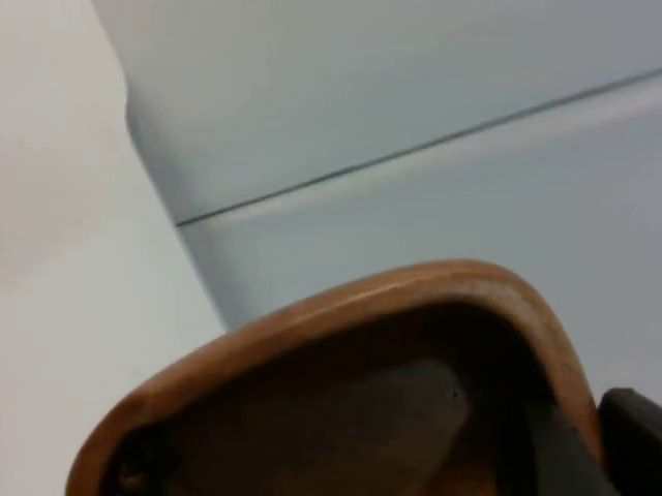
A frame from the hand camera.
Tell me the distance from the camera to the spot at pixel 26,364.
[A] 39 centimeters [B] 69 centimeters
[A]
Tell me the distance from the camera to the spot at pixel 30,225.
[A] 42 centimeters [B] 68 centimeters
[A]
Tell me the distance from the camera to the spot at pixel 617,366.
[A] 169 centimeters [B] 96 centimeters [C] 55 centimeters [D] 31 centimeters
[C]
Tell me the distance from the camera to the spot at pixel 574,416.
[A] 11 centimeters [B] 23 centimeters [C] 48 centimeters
[A]
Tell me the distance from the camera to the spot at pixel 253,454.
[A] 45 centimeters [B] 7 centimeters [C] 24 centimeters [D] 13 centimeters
[D]
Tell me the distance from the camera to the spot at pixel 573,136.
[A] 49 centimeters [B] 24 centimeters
[A]
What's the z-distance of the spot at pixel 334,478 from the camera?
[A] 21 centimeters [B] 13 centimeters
[B]
